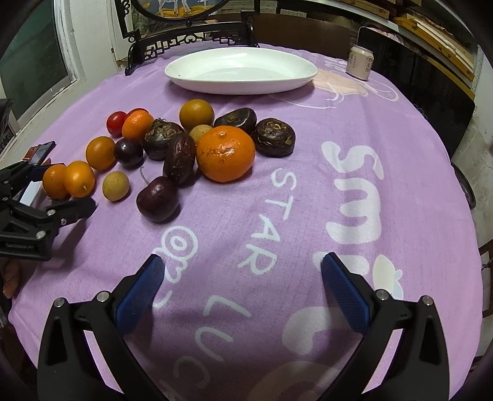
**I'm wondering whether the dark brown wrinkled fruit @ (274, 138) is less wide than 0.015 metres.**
no

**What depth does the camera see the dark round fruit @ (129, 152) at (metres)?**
0.143 metres

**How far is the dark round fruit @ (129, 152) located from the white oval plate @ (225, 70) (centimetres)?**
26.5 centimetres

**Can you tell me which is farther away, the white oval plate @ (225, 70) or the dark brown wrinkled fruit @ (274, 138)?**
the white oval plate

